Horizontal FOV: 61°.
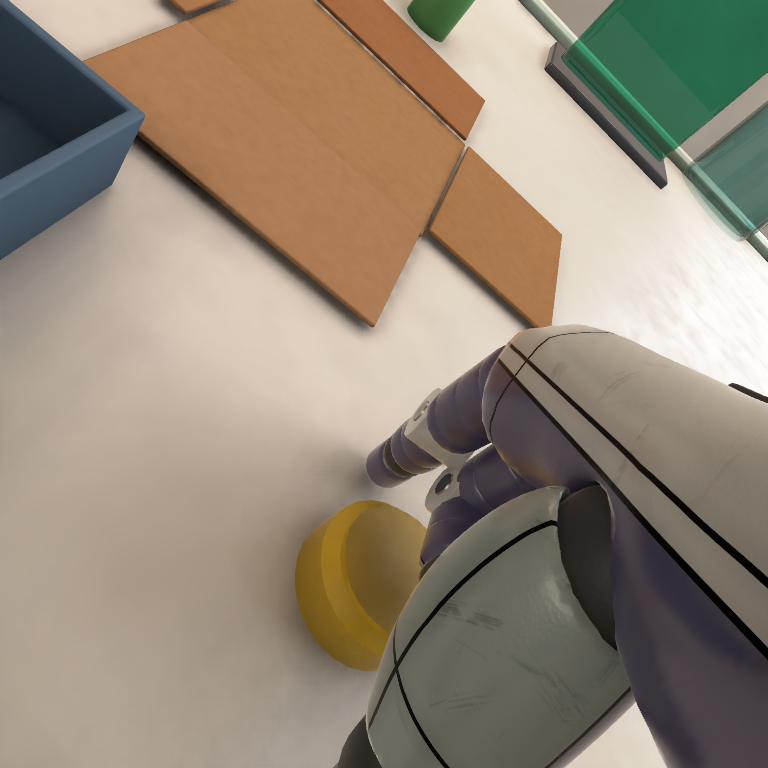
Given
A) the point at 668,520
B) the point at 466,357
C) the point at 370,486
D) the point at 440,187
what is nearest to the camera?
the point at 668,520

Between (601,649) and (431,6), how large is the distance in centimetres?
50.2

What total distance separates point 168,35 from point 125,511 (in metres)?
0.204

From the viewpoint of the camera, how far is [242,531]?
6.82 inches

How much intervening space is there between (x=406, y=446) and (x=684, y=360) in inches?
13.86

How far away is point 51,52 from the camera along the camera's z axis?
0.183 m

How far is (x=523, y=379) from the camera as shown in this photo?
113mm

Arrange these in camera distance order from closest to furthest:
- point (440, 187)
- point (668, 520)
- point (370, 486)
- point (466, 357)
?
1. point (668, 520)
2. point (370, 486)
3. point (466, 357)
4. point (440, 187)

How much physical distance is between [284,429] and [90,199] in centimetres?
9.2

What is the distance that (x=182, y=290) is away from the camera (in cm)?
20.5

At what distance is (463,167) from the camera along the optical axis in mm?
382

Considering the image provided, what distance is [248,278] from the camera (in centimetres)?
22.6

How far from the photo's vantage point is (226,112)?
0.857 ft

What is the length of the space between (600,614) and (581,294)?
0.354 m

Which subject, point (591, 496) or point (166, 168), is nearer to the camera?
point (591, 496)

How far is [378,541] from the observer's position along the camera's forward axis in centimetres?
17.6

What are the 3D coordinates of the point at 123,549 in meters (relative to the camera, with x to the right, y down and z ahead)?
(-0.060, 0.038, 0.152)

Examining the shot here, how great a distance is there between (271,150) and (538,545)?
0.229 m

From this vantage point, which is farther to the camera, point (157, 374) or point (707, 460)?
point (157, 374)

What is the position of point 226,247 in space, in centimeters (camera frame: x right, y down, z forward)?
(-5.5, -4.8, 22.8)

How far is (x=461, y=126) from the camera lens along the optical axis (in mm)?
415

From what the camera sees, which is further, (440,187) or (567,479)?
(440,187)

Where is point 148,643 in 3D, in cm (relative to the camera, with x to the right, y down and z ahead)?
(-5.2, 5.7, 14.4)
